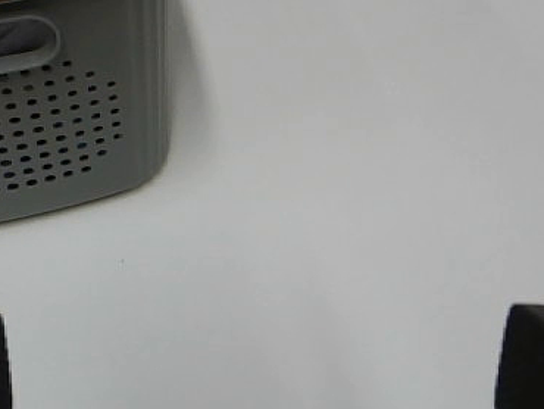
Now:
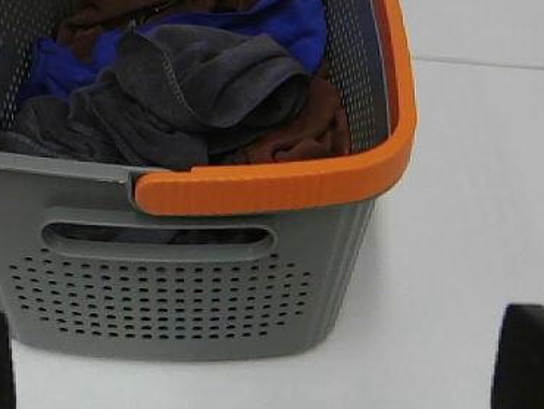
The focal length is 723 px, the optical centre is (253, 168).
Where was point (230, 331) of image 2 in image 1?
[47, 173]
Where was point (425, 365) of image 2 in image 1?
[264, 176]
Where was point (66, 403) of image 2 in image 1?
out of view
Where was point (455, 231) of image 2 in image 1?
[276, 54]
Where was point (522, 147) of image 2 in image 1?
out of view
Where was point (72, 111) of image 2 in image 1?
out of view
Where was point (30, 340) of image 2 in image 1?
out of view
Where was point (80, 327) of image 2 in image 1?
out of view
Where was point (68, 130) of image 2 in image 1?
out of view
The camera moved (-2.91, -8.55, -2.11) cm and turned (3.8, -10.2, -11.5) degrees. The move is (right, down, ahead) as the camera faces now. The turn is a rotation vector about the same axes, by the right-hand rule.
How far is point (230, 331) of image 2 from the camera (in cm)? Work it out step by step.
In image 1: (47, 173)
Lens distortion: small
Without the rotation = (47, 173) rotated by (-3.8, 10.2, 11.5) degrees = (178, 193)
Shift in y = 193 - 331 = -138 px
Pixels from centre = 193 - 168 = 25 px
Depth = (focal length * move down - pixels from centre * move ahead) / shift = (723 * (-8.55) - 25 * (-2.11)) / (-138) = (-6181.65 - (-52.75)) / (-138) = -6128.9 / (-138) = 44.4 cm
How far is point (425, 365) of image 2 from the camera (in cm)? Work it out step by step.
In image 1: (264, 176)
Lens distortion: small
Without the rotation = (264, 176) rotated by (-3.8, 10.2, 11.5) degrees = (387, 240)
Shift in y = 240 - 365 = -125 px
Pixels from centre = 240 - 168 = 72 px
Depth = (focal length * move down - pixels from centre * move ahead) / shift = (723 * (-8.55) - 72 * (-2.11)) / (-125) = (-6181.65 - (-151.92)) / (-125) = -6029.73 / (-125) = 48.2 cm
